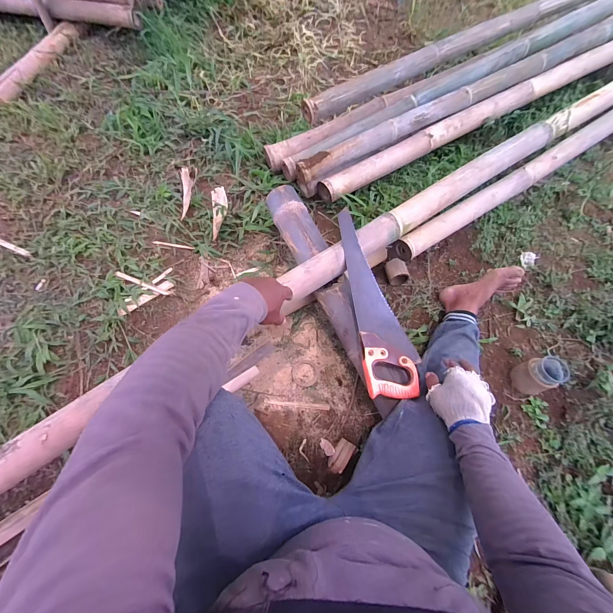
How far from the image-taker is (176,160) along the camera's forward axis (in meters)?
1.040

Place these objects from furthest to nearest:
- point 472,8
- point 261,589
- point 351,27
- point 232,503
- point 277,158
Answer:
point 472,8, point 351,27, point 277,158, point 232,503, point 261,589

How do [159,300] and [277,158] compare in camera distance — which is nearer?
[159,300]

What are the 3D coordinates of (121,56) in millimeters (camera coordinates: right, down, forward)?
(-821, -1111, 1296)

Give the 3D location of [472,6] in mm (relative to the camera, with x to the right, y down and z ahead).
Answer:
(1007, -1822, 1769)

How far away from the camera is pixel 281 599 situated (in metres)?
0.225

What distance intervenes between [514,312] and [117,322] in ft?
3.759

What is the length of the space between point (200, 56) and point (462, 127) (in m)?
1.166

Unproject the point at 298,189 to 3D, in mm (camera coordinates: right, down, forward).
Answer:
(-30, -418, 1041)

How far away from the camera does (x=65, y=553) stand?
17.4 cm

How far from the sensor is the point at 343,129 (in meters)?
1.038

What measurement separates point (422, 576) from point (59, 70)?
192.3 cm

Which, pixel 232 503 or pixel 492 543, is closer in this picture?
pixel 232 503

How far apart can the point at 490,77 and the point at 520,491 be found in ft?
4.434

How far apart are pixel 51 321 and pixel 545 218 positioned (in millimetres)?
1584

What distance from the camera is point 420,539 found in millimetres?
456

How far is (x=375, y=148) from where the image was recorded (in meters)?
0.999

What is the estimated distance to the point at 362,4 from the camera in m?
1.696

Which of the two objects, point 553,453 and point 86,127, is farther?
point 86,127

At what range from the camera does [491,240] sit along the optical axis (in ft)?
3.239

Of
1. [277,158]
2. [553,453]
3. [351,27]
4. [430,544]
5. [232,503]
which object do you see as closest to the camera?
[232,503]

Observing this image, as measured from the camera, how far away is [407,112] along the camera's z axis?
3.312ft

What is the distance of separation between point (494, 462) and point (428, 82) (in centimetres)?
129.8
